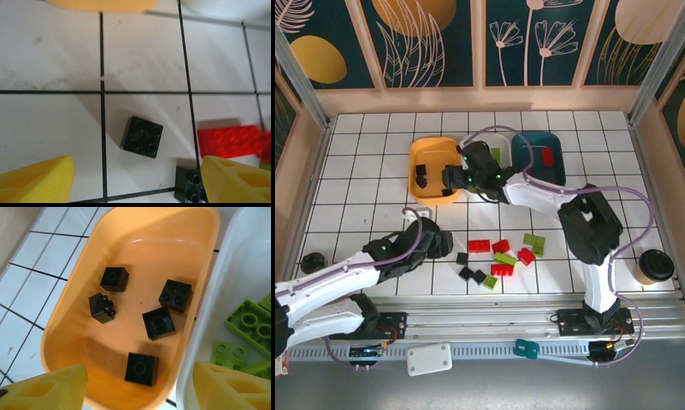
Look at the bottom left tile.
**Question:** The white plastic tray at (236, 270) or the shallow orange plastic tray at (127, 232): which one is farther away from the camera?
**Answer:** shallow orange plastic tray

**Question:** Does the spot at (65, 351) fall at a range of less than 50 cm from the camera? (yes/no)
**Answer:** Yes

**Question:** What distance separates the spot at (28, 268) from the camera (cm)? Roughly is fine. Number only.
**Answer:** 38

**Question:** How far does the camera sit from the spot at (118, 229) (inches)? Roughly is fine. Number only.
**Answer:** 10

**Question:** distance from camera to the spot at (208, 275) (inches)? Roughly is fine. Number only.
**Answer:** 6

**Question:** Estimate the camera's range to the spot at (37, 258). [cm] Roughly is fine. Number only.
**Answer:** 38

